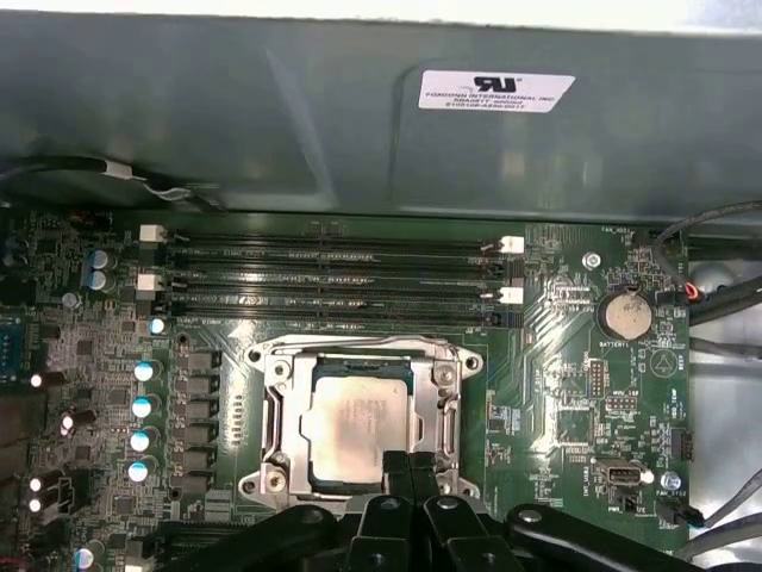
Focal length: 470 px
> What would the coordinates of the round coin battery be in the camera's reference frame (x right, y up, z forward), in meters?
[0.104, -0.010, 0.200]
